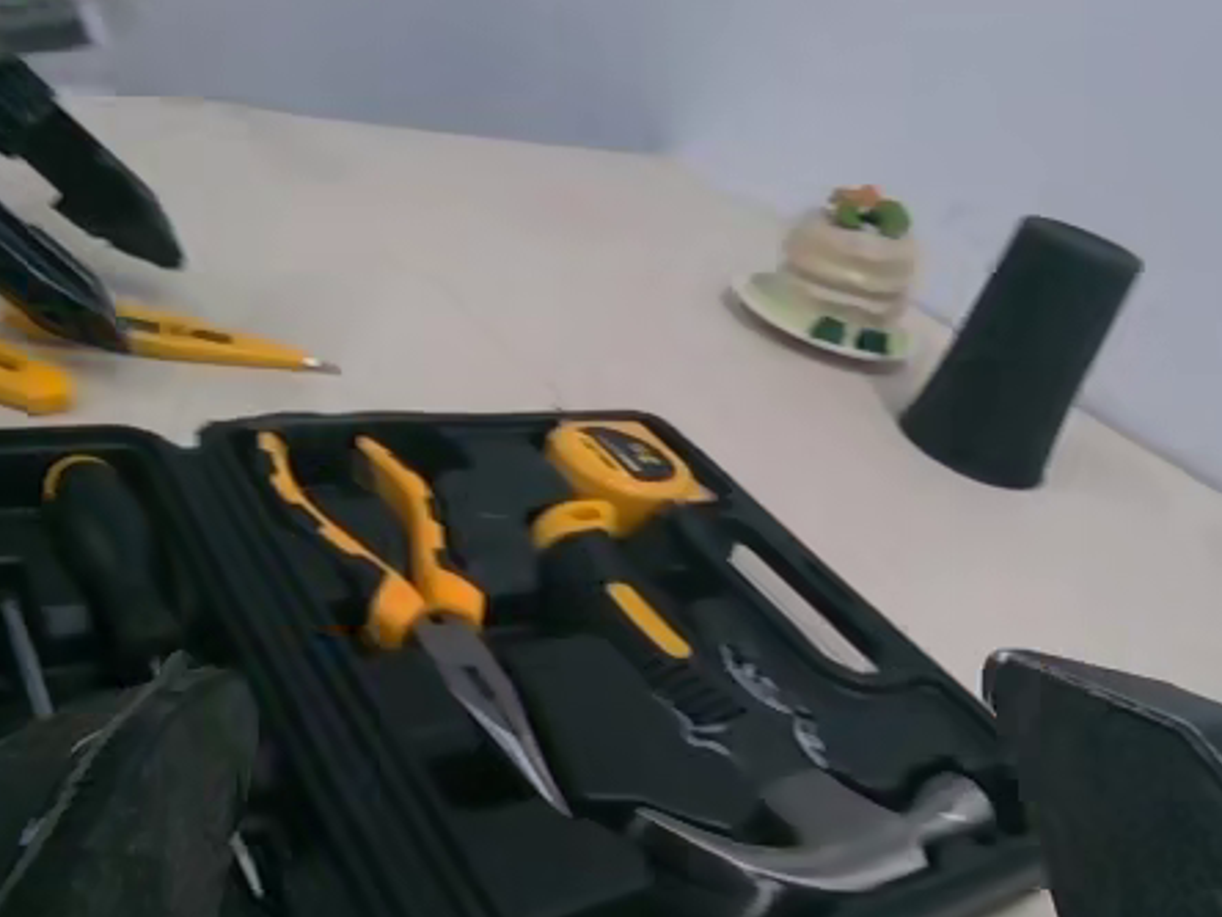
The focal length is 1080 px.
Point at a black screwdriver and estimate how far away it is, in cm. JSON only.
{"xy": [94, 513], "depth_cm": 28.9}
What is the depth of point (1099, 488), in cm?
59.5
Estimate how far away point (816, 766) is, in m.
0.290
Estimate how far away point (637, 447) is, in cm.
40.3
